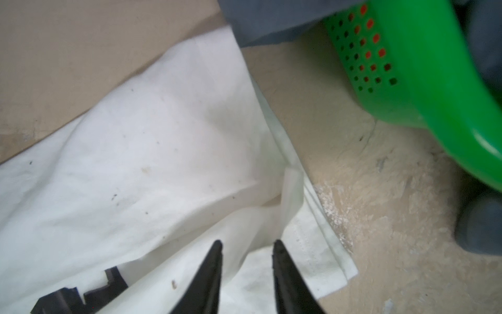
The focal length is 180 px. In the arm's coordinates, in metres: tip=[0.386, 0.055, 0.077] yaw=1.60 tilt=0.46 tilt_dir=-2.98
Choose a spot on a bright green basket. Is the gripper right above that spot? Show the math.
Bright green basket: pixel (400, 41)
Going straight down, the gripper lands at: (251, 216)
Gap right in the picture ≈ 0.051 m
Gap up in the picture ≈ 0.085 m
Picture right, in the arm's axes = (cos(yaw), sin(yaw)) = (cos(1.60), sin(1.60)) = (-0.029, 1.000)
Picture up, in the arm's axes = (-sin(yaw), cos(yaw)) = (-1.000, -0.029)
Move = gap right * picture right + gap up * picture up = 0.051 * (-0.029, 1.000) + 0.085 * (-1.000, -0.029) = (-0.086, 0.049) m
Target = tip + move = (0.386, 0.055) + (-0.086, 0.049) = (0.300, 0.104) m
Distance to move = sqrt((-0.086)^2 + 0.049^2) = 0.099 m
Lined up (within 0.02 m)? 0.099 >= 0.02, so no
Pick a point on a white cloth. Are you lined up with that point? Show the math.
White cloth: pixel (166, 172)
Going straight down, the gripper lands at: (251, 216)
Gap right in the picture ≈ -0.068 m
Gap up in the picture ≈ 0.037 m
Picture right, in the arm's axes = (cos(yaw), sin(yaw)) = (cos(1.60), sin(1.60)) = (-0.029, 1.000)
Picture up, in the arm's axes = (-sin(yaw), cos(yaw)) = (-1.000, -0.029)
Move = gap right * picture right + gap up * picture up = -0.068 * (-0.029, 1.000) + 0.037 * (-1.000, -0.029) = (-0.035, -0.069) m
Target = tip + move = (0.386, 0.055) + (-0.035, -0.069) = (0.351, -0.014) m
Distance to move = sqrt((-0.035)^2 + (-0.069)^2) = 0.077 m
Lined up (within 0.02 m)? 0.077 >= 0.02, so no
